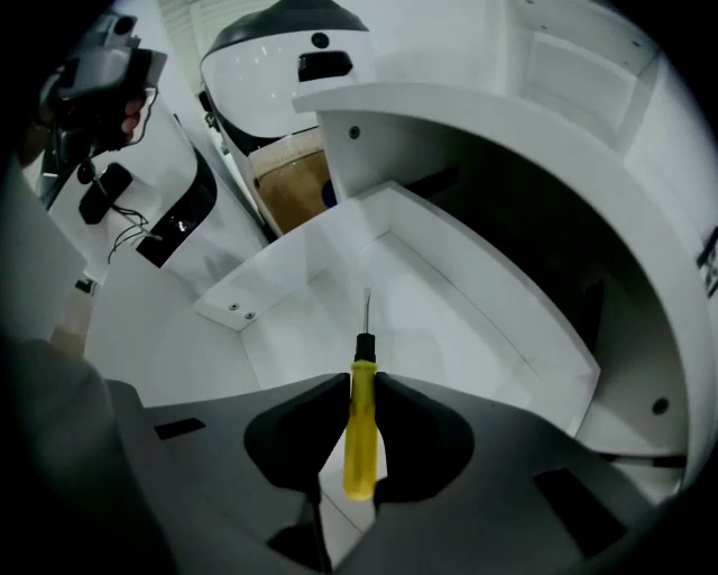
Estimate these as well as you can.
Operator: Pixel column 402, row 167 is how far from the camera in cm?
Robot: 21.4 cm
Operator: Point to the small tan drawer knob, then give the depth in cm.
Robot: not in frame
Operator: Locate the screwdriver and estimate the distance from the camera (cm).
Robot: column 359, row 432, 7.6 cm
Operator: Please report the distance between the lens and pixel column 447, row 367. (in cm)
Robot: 17.3 cm
